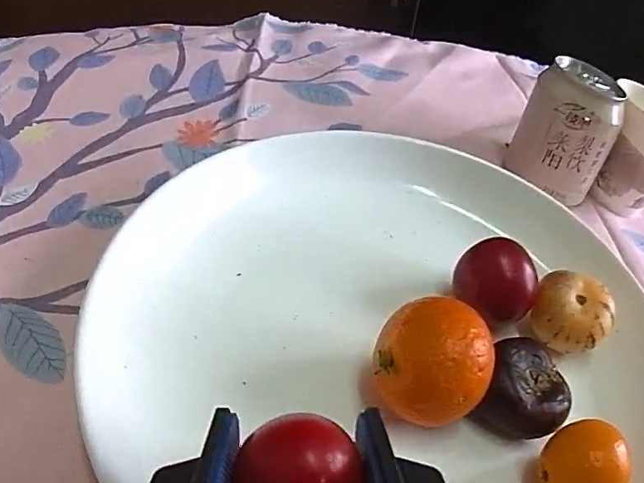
When handing tools across in bottom-to-top image order, which of the small red tomato at x=494, y=279 or the orange citrus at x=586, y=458 passes over last? Return JSON. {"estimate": "the small red tomato"}
From the camera's view, does putting your hand on the right side of the large orange at x=434, y=353 and pushing move the large orange at x=434, y=353 toward the orange citrus? Return JSON. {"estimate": "no"}
In a NumPy image array indexed as img[row, col] with row 0 at the top, is the row index of the orange citrus smaller than that of the small red tomato at x=494, y=279? Return JSON. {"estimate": "no"}
To centre the orange citrus in a zoomed-in view, which direction should the image itself be dragged, left or right? Return JSON. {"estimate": "left"}
